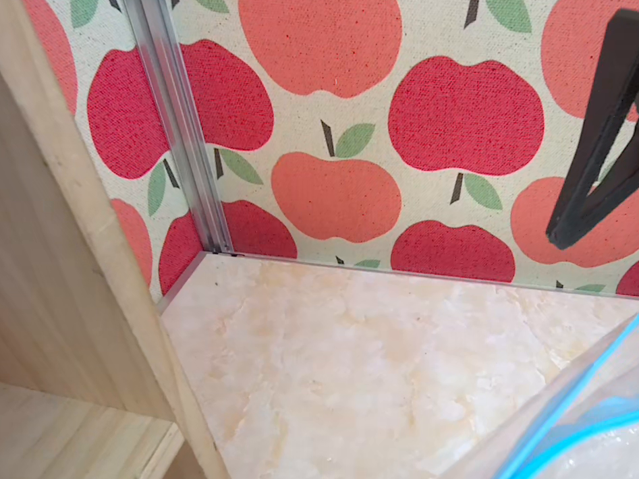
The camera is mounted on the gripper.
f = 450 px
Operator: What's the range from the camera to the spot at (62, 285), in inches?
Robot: About 7.1 inches from the camera.
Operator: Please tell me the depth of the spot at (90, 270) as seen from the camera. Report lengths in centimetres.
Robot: 17.1 centimetres or so.
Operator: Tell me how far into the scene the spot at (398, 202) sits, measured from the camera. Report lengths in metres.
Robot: Approximately 0.631 metres.
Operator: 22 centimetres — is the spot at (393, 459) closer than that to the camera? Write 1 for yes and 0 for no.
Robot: 0
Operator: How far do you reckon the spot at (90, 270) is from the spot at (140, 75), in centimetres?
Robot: Estimated: 49.7 centimetres.
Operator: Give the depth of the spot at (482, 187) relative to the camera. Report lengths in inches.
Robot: 22.6 inches.
